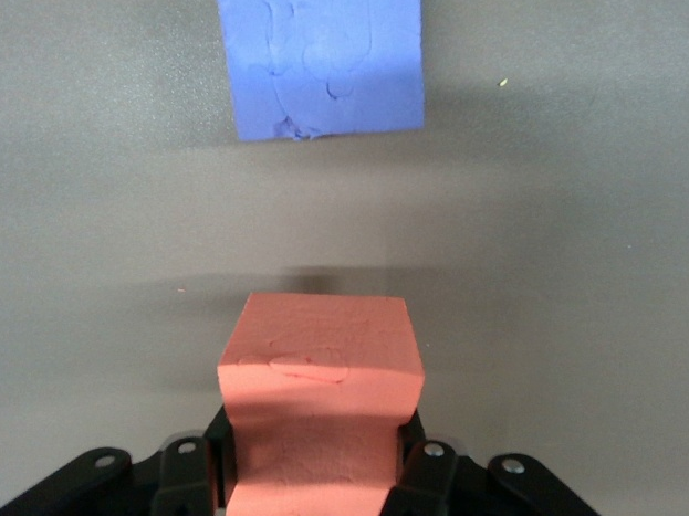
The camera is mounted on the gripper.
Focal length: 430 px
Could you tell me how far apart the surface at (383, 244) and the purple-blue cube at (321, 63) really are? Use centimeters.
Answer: 10.1 cm
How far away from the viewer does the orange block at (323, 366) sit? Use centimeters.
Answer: 12.2 cm
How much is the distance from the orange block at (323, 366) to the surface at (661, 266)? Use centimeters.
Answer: 20.7 cm
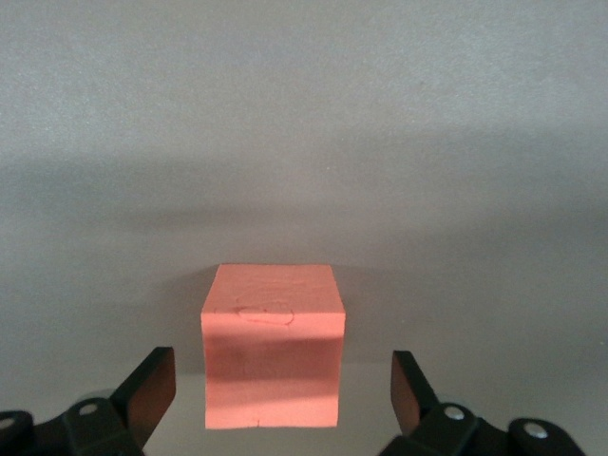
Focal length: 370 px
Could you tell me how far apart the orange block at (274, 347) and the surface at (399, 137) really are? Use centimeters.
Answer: 12.0 cm
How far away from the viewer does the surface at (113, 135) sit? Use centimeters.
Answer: 18.2 cm
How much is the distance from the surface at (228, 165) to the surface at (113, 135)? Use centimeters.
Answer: 5.8 cm
